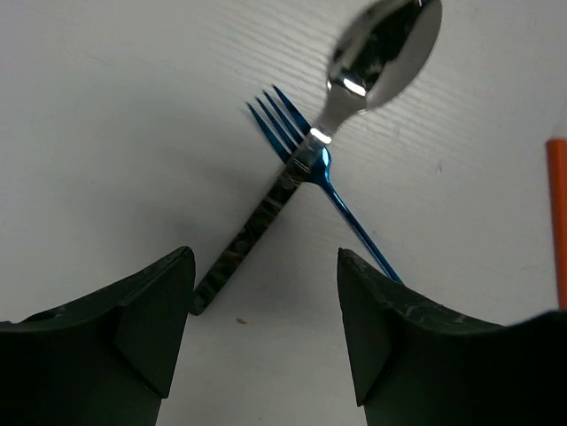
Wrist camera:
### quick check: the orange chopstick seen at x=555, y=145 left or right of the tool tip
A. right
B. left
A

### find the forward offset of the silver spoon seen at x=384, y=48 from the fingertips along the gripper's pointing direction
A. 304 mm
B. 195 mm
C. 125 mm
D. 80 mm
D

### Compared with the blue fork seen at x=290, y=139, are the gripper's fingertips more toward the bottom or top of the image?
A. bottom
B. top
A

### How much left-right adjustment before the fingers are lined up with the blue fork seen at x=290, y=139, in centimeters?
right by 1.2 cm

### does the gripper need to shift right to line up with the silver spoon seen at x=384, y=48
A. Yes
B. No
A

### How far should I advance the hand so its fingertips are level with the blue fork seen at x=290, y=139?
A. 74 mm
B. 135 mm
A

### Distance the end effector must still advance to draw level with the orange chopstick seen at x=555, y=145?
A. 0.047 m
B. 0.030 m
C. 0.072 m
C

